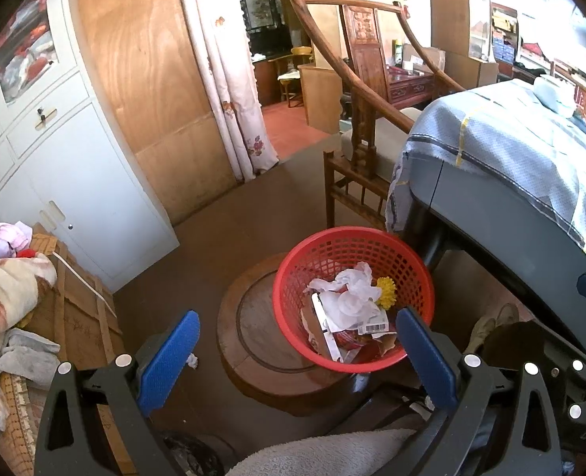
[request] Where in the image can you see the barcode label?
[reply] x=372, y=326
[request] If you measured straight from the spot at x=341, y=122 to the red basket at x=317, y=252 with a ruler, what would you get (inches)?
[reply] 71.9 in
